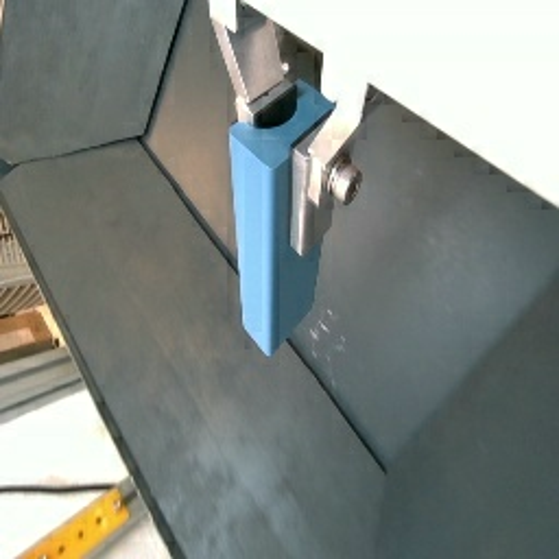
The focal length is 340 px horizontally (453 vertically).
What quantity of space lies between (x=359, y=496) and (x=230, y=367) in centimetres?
17.9

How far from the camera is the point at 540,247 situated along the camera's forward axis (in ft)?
0.94

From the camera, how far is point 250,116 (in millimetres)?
120

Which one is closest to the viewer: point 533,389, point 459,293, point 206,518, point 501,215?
point 533,389

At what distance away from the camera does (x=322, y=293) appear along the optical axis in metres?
0.40

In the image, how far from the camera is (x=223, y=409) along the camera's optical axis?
1.298ft

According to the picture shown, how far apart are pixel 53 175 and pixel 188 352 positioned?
0.32m

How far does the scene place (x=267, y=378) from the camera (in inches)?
15.95

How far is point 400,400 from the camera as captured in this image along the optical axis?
362mm

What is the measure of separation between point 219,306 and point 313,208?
0.33m

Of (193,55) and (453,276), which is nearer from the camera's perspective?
(453,276)

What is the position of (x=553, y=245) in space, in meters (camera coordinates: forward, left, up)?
(0.282, -0.234, 0.021)

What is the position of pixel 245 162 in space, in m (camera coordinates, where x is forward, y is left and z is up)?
(0.122, 0.010, 0.031)

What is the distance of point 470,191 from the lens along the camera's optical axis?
311 mm

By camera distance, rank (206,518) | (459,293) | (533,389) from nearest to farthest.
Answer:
(533,389), (459,293), (206,518)

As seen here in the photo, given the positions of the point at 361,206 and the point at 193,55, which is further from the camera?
the point at 193,55

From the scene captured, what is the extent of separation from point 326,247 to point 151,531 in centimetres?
33.8

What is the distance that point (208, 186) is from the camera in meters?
0.48

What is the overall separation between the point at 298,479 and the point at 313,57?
34.5cm

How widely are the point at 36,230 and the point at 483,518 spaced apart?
1.942 feet

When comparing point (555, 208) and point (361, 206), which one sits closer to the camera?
point (555, 208)

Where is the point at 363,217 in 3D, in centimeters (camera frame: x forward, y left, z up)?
(36.6, -9.7, 5.0)

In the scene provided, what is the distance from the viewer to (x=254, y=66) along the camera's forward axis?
0.12 meters
